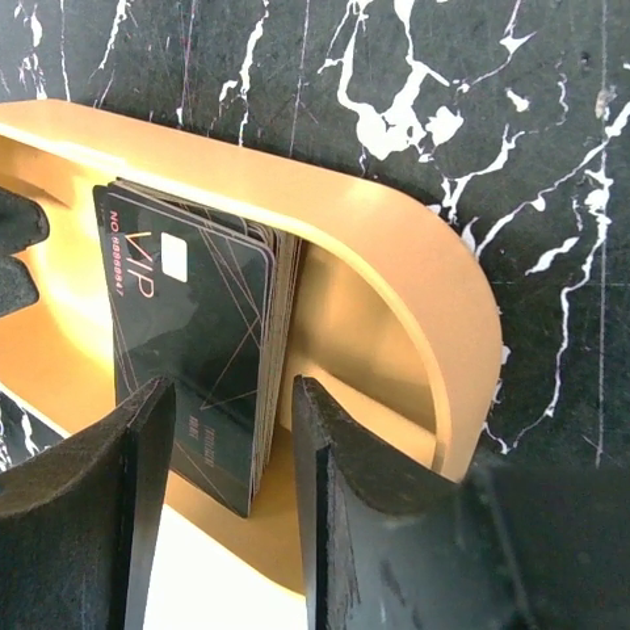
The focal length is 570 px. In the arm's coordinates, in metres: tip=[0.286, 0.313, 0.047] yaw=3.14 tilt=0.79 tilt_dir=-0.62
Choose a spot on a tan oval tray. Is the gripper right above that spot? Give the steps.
Tan oval tray: at (399, 386)
Where the gripper would land: (229, 388)
Gap right in the picture ≈ 0.035 m
Gap up in the picture ≈ 0.001 m
Picture right, in the arm's axes = (cos(yaw), sin(yaw)) = (cos(3.14), sin(3.14)) = (-1.000, 0.002)
Picture up, in the arm's axes = (-sin(yaw), cos(yaw)) = (-0.002, -1.000)
Move = gap right × picture right + gap up × picture up = 0.035 × (-1.000, 0.002) + 0.001 × (-0.002, -1.000) = (-0.035, -0.001) m
Target = tip + move = (0.286, 0.313) + (-0.035, -0.001) = (0.251, 0.312) m
Distance to move = √((-0.035)² + (-0.001)²) = 0.035 m
Lined up (within 0.02 m)? 0.035 ≥ 0.02, so no
